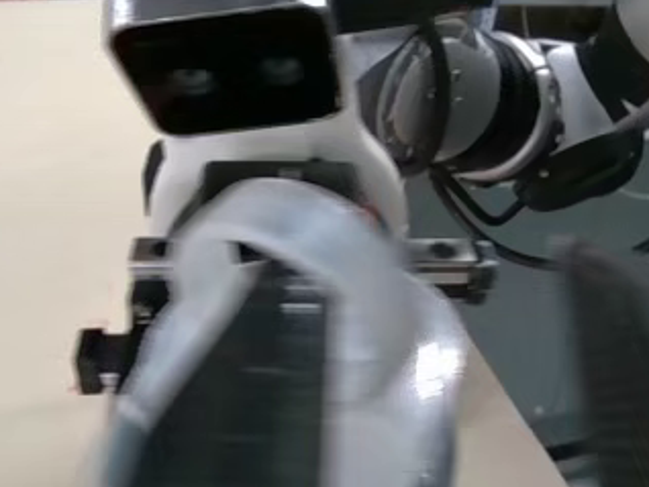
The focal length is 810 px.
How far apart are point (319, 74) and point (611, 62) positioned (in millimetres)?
195

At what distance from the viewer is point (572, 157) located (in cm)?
33.3

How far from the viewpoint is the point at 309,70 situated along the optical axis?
162 millimetres

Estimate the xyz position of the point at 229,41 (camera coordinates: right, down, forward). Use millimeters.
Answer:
(-18, -38, 152)

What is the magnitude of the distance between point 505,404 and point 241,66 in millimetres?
258

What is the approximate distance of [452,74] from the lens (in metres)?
0.284

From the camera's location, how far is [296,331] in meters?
0.080

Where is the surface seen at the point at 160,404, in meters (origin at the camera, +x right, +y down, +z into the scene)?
(-0.015, 0.014, 0.073)

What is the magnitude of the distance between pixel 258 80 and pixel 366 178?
43mm

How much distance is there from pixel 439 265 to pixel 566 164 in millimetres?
173

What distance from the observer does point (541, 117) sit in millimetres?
323

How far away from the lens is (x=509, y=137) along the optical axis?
12.74 inches

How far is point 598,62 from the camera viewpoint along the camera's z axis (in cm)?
31.9

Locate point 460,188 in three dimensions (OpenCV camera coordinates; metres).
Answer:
(0.060, -0.024, 0.352)

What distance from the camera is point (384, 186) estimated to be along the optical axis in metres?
0.200

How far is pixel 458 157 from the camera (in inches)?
12.88
